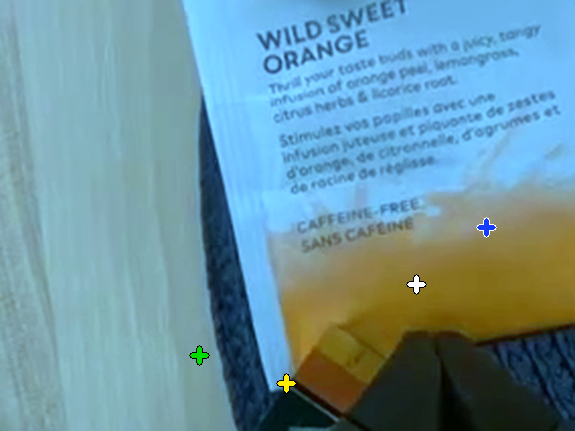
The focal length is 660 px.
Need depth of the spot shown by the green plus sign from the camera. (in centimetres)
11.6
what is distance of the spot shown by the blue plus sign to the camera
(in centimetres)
10.4
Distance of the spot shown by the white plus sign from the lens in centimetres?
10.5
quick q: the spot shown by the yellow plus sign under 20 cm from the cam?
Yep
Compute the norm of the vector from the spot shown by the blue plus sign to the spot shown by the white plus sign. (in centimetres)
1.5
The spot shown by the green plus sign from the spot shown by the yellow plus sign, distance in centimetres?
1.8
